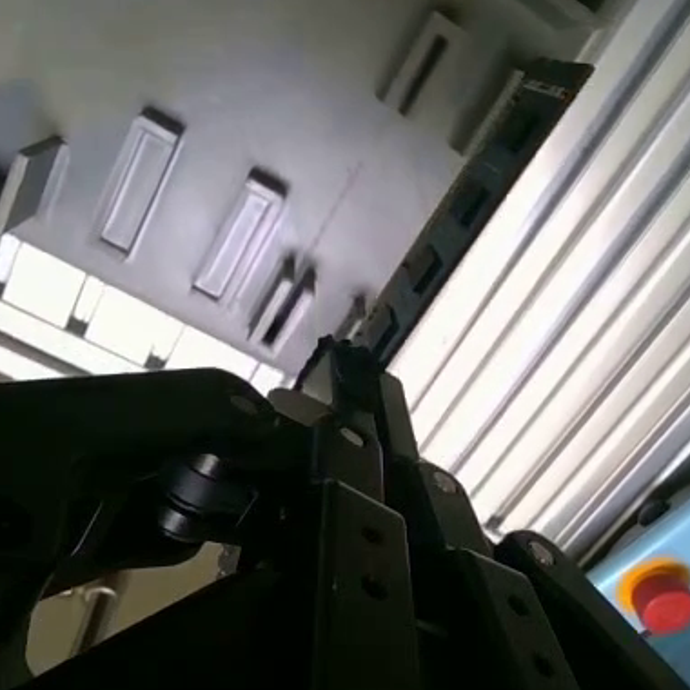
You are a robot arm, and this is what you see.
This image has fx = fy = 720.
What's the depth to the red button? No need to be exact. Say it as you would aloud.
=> Thirty-four centimetres.
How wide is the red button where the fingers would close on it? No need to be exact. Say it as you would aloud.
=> Three centimetres.
